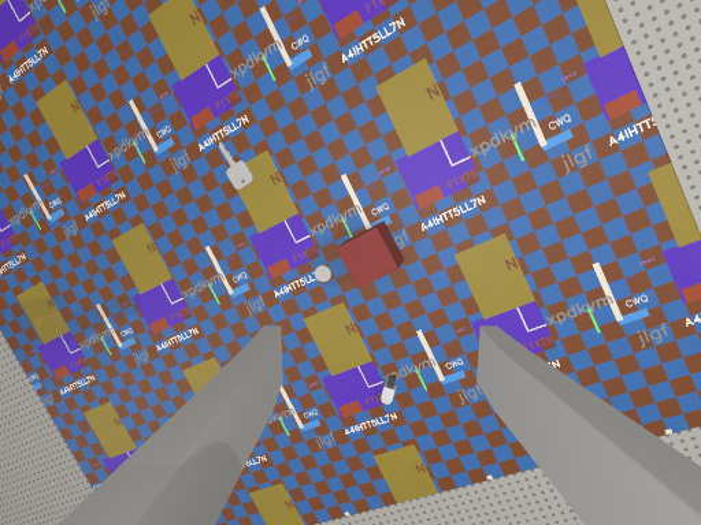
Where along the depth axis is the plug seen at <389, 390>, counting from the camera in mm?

497 millimetres

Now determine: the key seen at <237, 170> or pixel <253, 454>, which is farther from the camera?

pixel <253, 454>

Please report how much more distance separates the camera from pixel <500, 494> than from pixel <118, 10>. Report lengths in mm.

721 millimetres

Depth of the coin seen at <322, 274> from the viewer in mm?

496 millimetres

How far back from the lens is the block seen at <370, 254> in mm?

432 millimetres

